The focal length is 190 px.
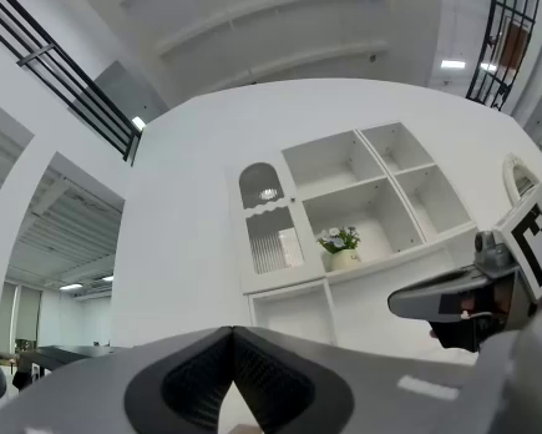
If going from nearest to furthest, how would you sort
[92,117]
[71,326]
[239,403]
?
1. [239,403]
2. [92,117]
3. [71,326]

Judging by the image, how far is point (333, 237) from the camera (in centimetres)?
70.2

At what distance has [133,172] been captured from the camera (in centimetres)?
165.8

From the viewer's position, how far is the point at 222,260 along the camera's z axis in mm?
970

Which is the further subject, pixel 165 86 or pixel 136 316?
pixel 165 86

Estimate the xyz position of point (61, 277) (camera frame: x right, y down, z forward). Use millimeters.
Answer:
(-5005, 1362, 2694)

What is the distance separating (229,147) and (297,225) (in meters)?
0.973

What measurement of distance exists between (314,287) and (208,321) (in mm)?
564

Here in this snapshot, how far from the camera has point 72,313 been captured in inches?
112.58

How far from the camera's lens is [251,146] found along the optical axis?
1.348 m

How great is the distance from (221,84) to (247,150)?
13.314ft

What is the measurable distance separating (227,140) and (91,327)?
5.494 meters

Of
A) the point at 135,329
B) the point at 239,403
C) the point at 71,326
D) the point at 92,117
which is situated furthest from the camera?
the point at 71,326

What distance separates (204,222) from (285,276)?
686mm

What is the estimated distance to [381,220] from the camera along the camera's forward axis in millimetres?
901

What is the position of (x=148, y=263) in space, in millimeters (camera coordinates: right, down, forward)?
(-812, 306, 1064)

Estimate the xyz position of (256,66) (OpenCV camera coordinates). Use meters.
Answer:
(-0.225, -3.722, 4.076)

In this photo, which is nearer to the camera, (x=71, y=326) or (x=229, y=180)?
(x=229, y=180)

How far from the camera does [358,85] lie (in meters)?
1.536

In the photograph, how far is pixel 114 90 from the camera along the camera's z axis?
8.191 feet

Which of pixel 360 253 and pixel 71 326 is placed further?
pixel 71 326

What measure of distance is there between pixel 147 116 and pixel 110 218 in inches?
102.38

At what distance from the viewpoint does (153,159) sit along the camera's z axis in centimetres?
165.5
